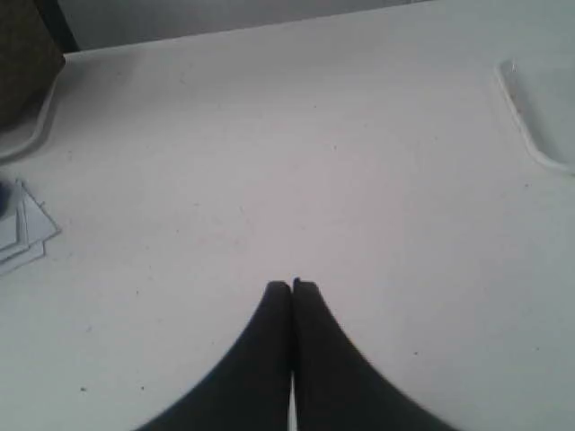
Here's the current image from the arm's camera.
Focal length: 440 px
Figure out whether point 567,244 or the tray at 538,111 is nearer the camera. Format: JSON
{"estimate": "point 567,244"}
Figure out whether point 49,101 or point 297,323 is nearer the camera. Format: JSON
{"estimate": "point 297,323"}
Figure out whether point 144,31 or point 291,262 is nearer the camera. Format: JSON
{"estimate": "point 291,262"}
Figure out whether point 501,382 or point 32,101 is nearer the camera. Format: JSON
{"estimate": "point 501,382"}
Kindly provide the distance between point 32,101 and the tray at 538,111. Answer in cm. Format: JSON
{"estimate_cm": 55.5}
